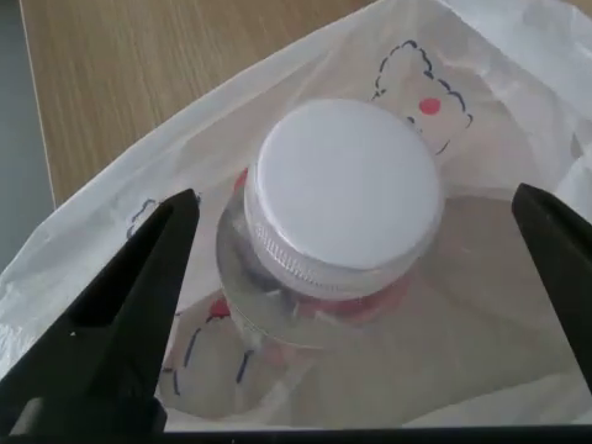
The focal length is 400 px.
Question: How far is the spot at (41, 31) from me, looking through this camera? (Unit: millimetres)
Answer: 301 mm

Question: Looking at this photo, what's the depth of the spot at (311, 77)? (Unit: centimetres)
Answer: 17.5 cm

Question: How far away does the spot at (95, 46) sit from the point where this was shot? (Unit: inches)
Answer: 11.8 in

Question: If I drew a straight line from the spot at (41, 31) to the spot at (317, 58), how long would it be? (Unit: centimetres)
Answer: 24.1 cm

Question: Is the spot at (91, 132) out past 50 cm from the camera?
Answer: no

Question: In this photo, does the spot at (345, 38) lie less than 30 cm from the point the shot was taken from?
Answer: yes

